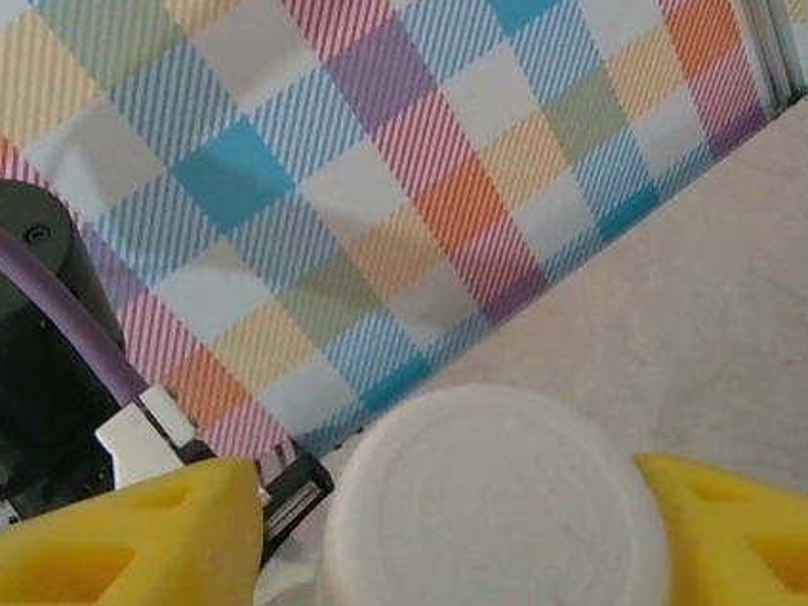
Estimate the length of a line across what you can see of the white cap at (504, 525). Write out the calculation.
True span ~ 3.3 cm
Opposite edges: (326, 525), (662, 525)
Span in pixels = 662 - 326 = 336 px
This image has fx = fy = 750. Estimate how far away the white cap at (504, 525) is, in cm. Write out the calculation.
Depth = focal length * true span / span in pixels = 750 * 3.3 / 336 = 7.4 cm
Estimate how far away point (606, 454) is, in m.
0.078
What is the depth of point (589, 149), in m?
0.861
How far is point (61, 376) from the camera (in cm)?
20.9
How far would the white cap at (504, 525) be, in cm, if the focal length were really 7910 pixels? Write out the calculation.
Depth = focal length * true span / span in pixels = 7910 * 3.3 / 336 = 77.7 cm
